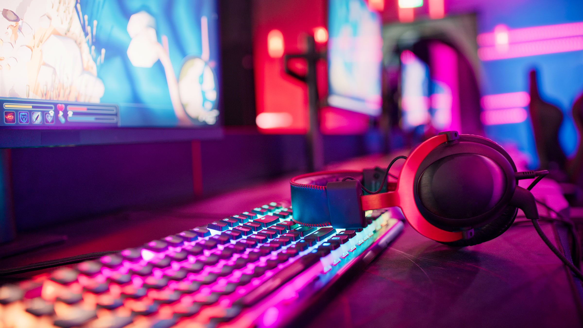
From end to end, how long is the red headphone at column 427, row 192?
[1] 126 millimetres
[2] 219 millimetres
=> 2
